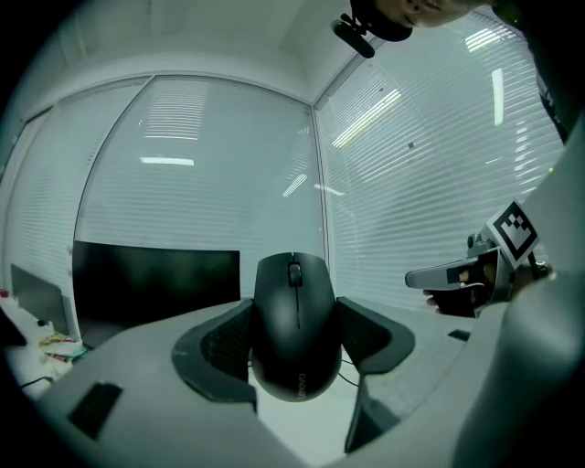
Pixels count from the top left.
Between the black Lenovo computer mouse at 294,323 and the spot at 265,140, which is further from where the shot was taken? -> the spot at 265,140
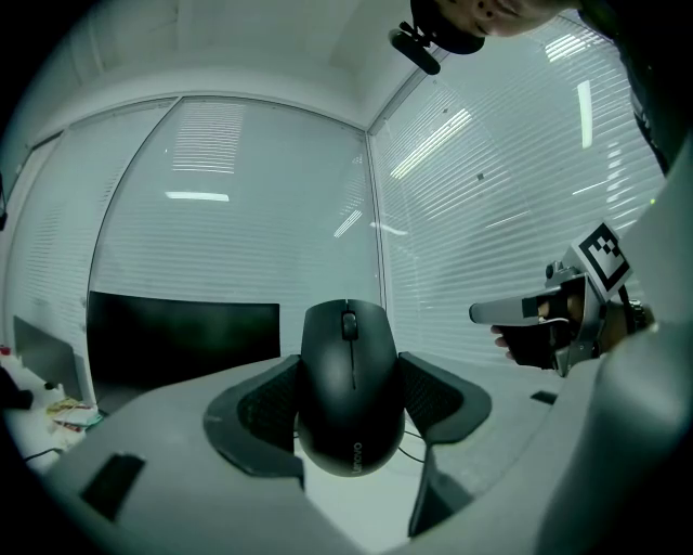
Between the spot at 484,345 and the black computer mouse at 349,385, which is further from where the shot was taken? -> the spot at 484,345
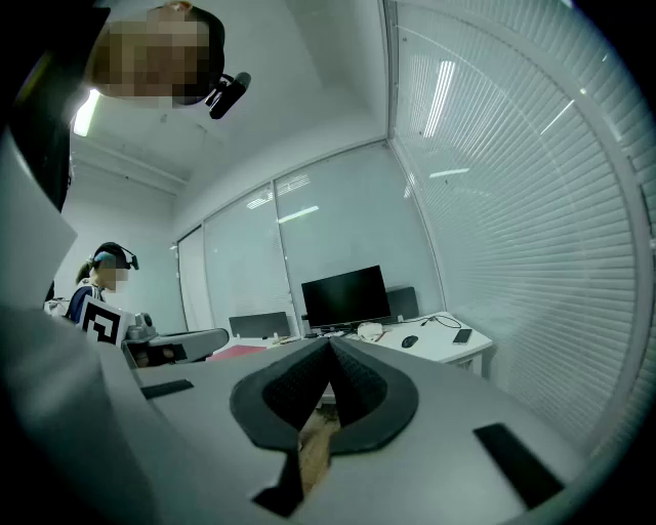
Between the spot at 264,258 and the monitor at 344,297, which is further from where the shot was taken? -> the spot at 264,258
